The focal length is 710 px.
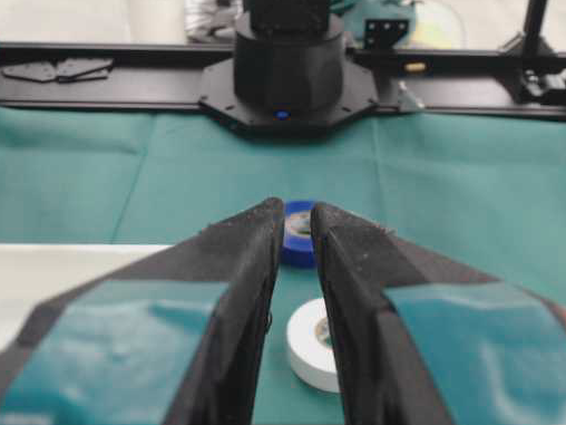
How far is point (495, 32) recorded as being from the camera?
129.33 inches

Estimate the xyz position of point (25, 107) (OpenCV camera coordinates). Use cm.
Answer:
(-30.7, -12.5, 83.8)

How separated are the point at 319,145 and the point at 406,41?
461 millimetres

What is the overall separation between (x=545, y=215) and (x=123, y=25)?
2.916 m

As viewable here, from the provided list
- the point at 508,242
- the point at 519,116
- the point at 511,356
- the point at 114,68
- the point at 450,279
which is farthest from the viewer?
the point at 114,68

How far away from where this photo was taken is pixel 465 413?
0.237ft

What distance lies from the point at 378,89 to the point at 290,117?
15.7cm

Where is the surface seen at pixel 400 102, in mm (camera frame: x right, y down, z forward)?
(141, -133, 849)

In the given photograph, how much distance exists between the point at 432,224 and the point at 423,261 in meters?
0.542

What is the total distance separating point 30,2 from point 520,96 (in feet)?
10.417

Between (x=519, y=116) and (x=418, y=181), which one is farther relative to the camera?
(x=519, y=116)

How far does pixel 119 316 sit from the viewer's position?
0.089m

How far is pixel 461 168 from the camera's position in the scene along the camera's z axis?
726 millimetres

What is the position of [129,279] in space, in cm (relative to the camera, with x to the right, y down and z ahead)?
(-2.3, 1.0, 10.6)

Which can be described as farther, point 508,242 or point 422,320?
point 508,242

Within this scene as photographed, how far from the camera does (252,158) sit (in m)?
0.734

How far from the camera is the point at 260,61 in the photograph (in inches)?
31.03

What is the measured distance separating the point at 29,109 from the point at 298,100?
32.0cm

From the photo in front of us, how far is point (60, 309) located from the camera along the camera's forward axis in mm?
86

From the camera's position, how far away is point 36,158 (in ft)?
2.381

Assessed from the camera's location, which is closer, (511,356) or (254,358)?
(511,356)

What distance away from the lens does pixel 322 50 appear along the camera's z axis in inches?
30.97

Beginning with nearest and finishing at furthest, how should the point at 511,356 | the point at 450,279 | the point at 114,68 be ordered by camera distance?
1. the point at 511,356
2. the point at 450,279
3. the point at 114,68
